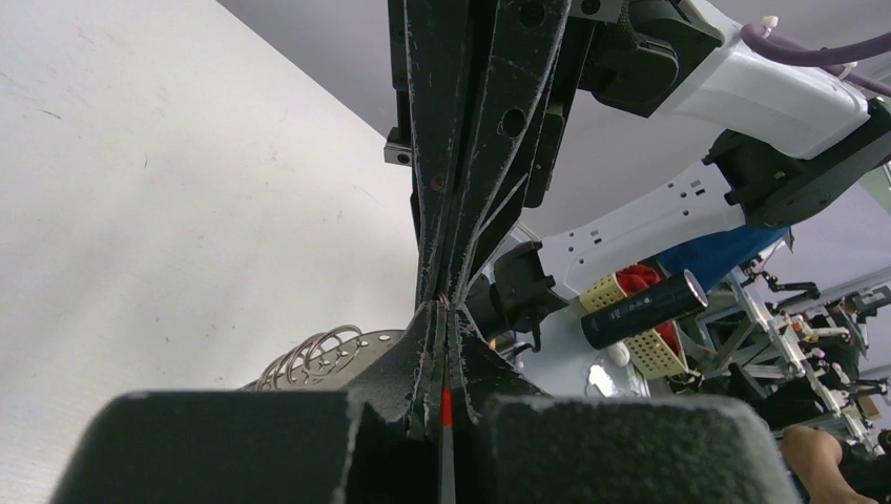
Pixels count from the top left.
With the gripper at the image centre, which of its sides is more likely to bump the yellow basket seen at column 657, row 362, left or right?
Right
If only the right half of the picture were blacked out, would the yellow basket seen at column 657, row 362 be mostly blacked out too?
Yes
